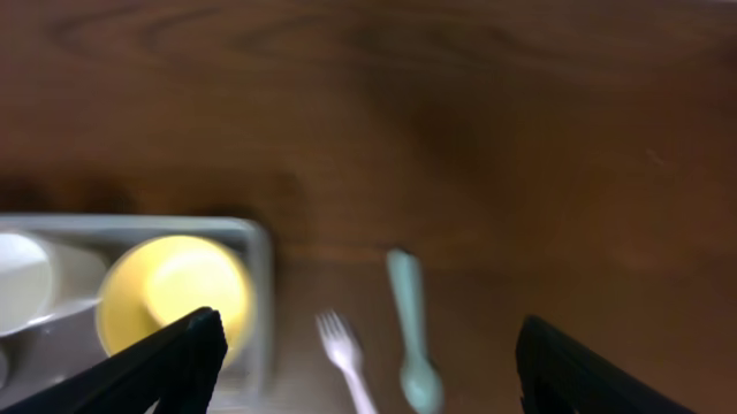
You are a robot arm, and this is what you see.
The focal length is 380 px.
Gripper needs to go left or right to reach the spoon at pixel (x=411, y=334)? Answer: right
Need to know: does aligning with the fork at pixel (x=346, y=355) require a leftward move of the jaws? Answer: yes
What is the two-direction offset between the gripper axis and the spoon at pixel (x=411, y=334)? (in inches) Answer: 1.8 inches right and 8.2 inches down
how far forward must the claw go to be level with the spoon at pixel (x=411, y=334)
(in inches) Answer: approximately 8.7 inches
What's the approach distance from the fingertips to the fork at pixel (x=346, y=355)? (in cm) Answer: approximately 20.2 centimeters
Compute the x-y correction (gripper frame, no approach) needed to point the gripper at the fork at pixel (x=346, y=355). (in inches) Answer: 0.8 inches left and 8.6 inches down
